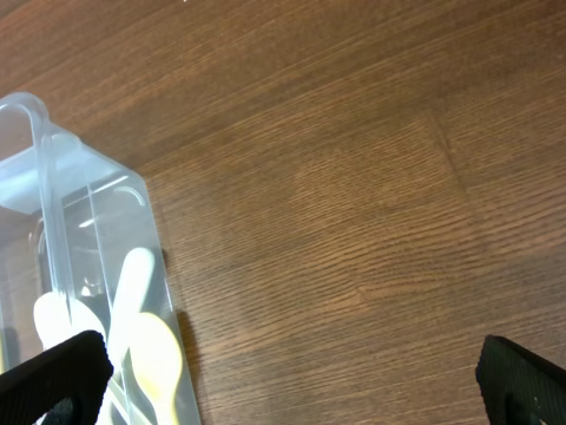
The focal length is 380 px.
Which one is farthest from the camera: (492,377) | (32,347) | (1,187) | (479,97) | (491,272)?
(32,347)

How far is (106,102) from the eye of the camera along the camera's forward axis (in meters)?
0.317

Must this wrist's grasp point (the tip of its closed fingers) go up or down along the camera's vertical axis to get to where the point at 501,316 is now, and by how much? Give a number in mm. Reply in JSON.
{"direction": "down", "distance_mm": 20}

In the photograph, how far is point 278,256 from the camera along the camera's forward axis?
0.792 feet

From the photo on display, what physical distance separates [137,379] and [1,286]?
156 mm

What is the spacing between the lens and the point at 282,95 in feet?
0.879

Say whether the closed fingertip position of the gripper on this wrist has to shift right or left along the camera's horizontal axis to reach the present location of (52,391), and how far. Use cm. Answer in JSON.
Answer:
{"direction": "left", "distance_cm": 4.7}

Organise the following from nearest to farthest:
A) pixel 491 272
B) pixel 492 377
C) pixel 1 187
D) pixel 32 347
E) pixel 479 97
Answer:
pixel 492 377 < pixel 491 272 < pixel 479 97 < pixel 1 187 < pixel 32 347

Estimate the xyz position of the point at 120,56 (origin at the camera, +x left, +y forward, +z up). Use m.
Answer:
(0.137, 0.324, 0.132)

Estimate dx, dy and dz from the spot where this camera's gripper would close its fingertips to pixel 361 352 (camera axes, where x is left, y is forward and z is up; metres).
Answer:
(-0.042, 0.120, -0.044)

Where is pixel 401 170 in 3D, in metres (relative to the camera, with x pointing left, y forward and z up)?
(-0.072, 0.230, 0.026)

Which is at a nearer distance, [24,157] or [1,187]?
[24,157]

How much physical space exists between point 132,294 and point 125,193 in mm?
78

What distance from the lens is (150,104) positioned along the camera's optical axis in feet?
0.991

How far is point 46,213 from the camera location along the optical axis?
189 mm

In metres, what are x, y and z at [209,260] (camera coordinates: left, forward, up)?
(0.049, 0.256, -0.032)

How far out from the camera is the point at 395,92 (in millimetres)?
243

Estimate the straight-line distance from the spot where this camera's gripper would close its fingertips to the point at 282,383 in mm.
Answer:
145

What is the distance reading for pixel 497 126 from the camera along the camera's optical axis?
21.9cm

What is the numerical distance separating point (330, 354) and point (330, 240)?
0.218 ft

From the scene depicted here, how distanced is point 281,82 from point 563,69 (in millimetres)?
173

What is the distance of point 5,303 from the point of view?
11.84 inches

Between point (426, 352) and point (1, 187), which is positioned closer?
point (426, 352)

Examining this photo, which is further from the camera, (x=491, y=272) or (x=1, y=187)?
(x=1, y=187)

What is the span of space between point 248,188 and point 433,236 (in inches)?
4.77

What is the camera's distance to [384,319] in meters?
0.215

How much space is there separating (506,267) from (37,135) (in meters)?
0.253
